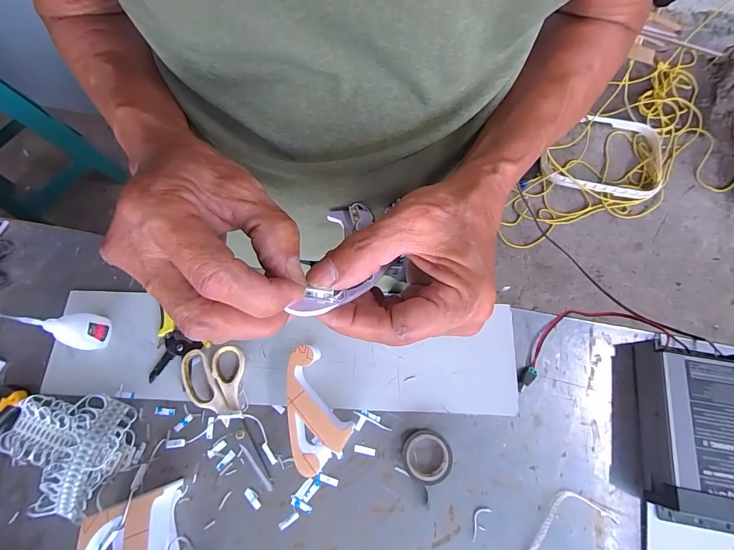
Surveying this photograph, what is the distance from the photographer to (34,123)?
1.181m

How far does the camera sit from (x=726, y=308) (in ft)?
3.984

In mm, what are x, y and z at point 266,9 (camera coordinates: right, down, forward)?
(-52, -138, 182)

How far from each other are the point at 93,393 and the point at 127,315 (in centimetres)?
10.3

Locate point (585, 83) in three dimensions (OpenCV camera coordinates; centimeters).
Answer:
(16.5, -14.5, 26.4)

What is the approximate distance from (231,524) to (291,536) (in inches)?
2.82

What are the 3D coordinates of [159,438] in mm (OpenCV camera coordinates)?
(-257, 203, 432)

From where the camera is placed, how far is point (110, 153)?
151.4 centimetres

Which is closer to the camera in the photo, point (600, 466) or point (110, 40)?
point (110, 40)

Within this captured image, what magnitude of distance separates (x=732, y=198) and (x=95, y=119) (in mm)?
2588

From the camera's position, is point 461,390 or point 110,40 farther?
point 461,390

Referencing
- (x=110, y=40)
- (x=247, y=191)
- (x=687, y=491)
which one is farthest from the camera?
(x=687, y=491)

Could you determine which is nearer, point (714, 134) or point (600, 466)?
point (600, 466)

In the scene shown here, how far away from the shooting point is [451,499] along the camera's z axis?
40.3 centimetres

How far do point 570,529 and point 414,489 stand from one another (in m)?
0.178

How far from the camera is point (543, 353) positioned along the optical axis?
17.66 inches

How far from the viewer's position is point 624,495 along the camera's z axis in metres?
0.399

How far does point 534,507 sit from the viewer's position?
0.399m

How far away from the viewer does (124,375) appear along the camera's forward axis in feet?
1.478

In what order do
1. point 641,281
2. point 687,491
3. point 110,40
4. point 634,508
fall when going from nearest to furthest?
point 110,40 → point 687,491 → point 634,508 → point 641,281

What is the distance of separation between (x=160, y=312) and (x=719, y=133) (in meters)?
1.934

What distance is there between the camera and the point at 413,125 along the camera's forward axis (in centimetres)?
25.1

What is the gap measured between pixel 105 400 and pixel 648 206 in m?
1.704
